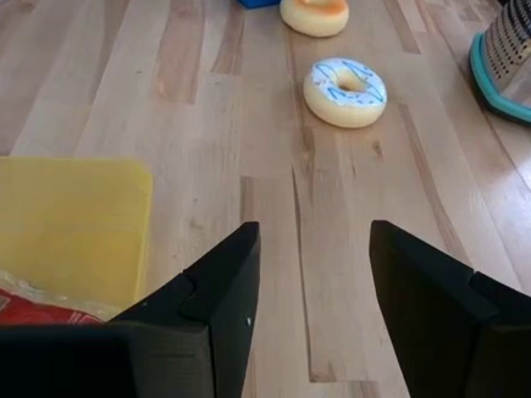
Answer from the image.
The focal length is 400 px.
**Question:** If the image were flipped top to bottom before planning, on which side, left or right, would the yellow tray near <48, 215> appear?
**Answer:** left

**Question:** Sliding the camera sideways to get the yellow tray near <48, 215> out of the shot quickest, which way should it move, right or left?
**Answer:** right

